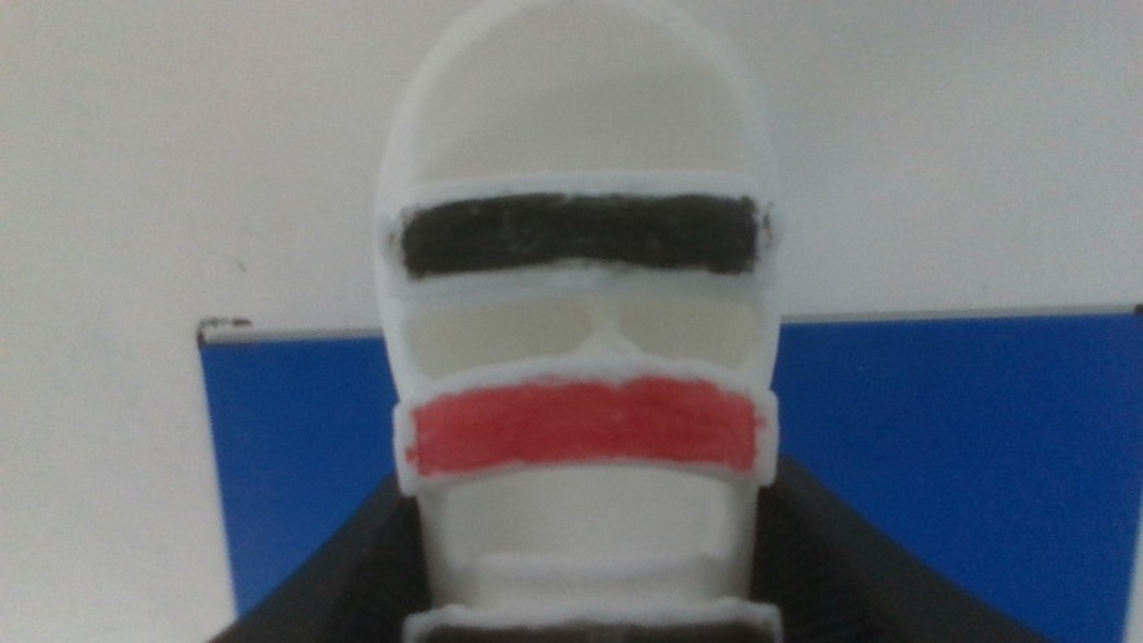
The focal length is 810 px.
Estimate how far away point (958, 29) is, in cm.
14.8
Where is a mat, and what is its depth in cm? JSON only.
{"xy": [945, 445], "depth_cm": 16.2}
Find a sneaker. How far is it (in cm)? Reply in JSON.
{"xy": [575, 340], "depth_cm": 8.5}
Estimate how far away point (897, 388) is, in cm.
16.0
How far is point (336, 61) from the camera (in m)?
0.155
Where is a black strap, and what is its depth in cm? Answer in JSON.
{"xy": [581, 233], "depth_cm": 8.3}
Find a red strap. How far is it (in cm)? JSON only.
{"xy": [586, 429], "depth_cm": 8.1}
